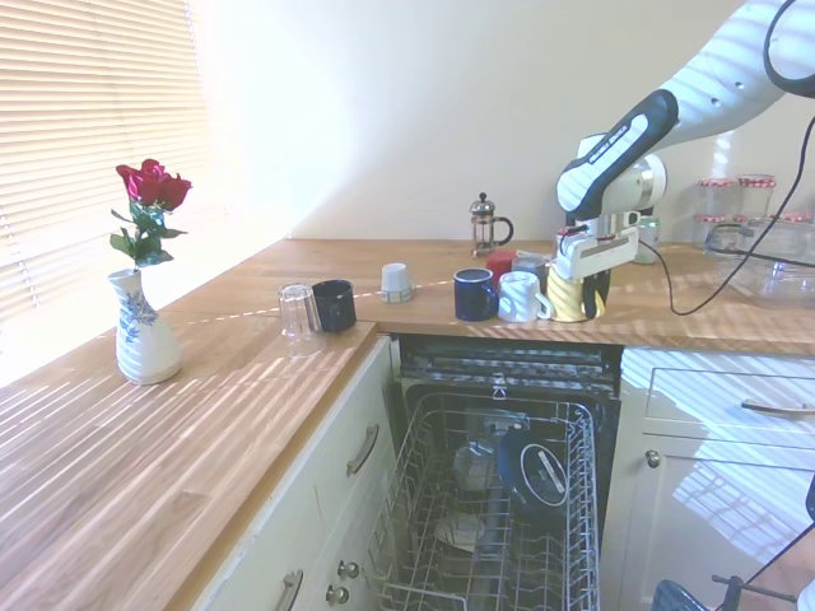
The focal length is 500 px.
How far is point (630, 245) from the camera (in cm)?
99.3
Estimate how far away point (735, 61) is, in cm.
55.5
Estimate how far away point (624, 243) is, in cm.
98.2
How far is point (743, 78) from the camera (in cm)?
56.0
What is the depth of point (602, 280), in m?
0.99
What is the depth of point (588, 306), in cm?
101.3
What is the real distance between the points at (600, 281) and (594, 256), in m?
0.07
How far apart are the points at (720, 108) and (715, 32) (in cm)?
8.5
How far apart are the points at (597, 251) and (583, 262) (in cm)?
4.2
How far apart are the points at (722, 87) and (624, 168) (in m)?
0.15
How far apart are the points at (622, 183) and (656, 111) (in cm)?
15.9
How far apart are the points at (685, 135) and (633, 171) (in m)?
0.15
